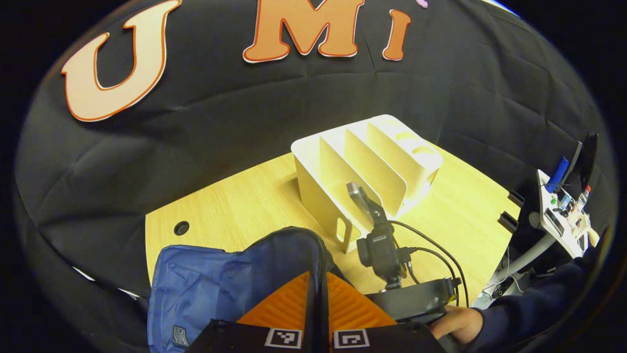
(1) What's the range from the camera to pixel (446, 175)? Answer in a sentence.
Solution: Along the camera's viewing axis, pixel (446, 175) is 63.9 cm out.
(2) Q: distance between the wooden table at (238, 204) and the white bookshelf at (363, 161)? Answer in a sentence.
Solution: The direct distance between the wooden table at (238, 204) and the white bookshelf at (363, 161) works out to 37.6 cm.
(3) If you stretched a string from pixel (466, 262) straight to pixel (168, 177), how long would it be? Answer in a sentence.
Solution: Between pixel (466, 262) and pixel (168, 177), the distance is 86.5 cm.
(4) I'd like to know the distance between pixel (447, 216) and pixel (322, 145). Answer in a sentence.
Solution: The direct distance between pixel (447, 216) and pixel (322, 145) works out to 44.1 cm.
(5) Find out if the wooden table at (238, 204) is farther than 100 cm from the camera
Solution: No
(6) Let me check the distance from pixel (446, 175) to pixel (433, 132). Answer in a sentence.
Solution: Measured in 3D, the distance from pixel (446, 175) to pixel (433, 132) is 88.0 cm.
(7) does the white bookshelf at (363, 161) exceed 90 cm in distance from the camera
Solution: No
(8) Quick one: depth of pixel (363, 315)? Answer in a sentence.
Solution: From the lens, pixel (363, 315) is about 7.5 cm away.
